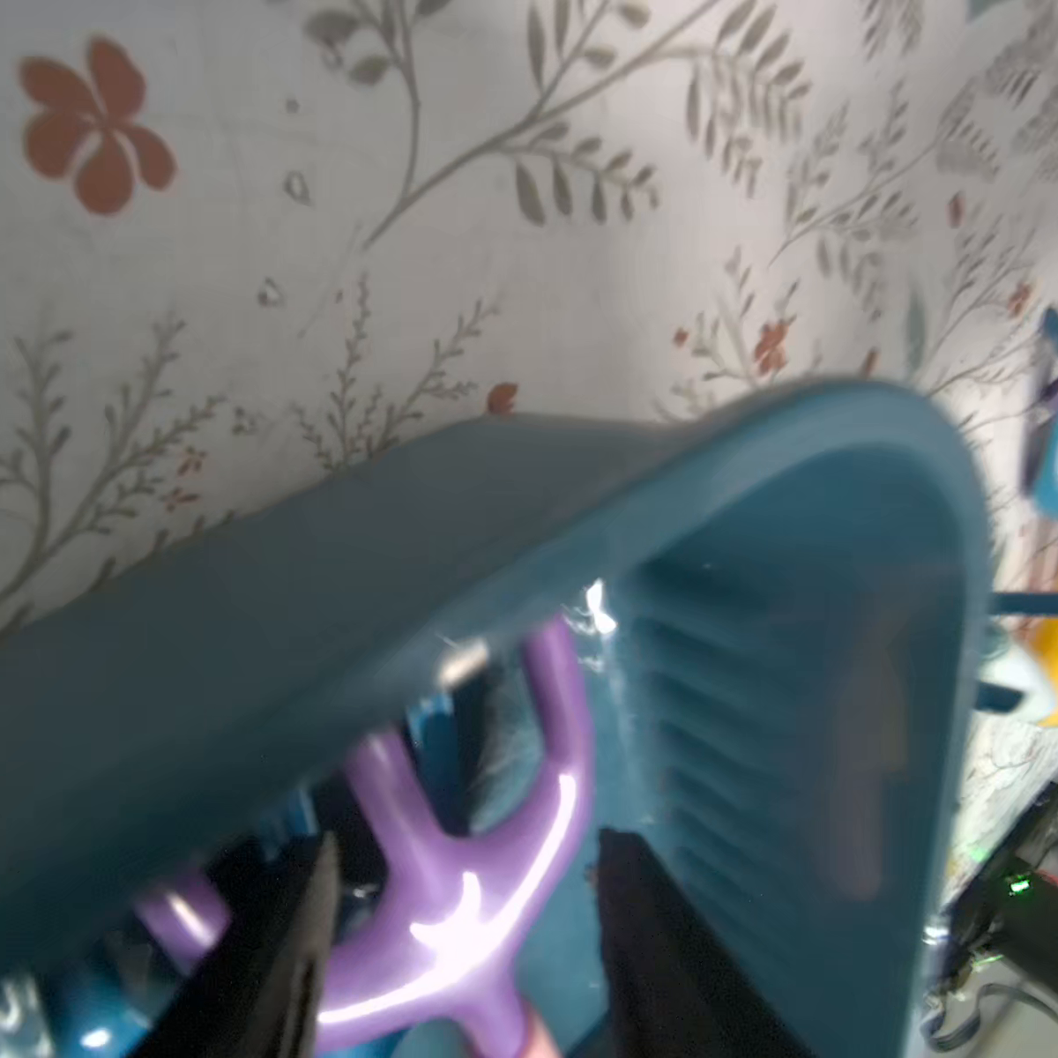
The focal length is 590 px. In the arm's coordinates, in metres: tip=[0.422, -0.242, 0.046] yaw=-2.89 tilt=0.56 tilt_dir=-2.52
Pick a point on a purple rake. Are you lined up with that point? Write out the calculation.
Purple rake: pixel (462, 926)
Spot straight below the gripper: (414, 805)
Gap right in the picture ≈ 0.007 m
Gap up in the picture ≈ -0.026 m
Picture right, in the arm's axes = (cos(yaw), sin(yaw)) = (cos(-2.89), sin(-2.89)) = (-0.969, -0.249)
Picture up, in the arm's axes = (-sin(yaw), cos(yaw)) = (0.249, -0.969)
Move = gap right × picture right + gap up × picture up = 0.007 × (-0.969, -0.249) + (-0.026) × (0.249, -0.969) = (-0.013, 0.023) m
Target = tip + move = (0.422, -0.242) + (-0.013, 0.023) = (0.409, -0.219) m
Distance to move = √((-0.013)² + 0.023²) = 0.026 m
Lined up (within 0.02 m)? 0.026 ≥ 0.02, so no
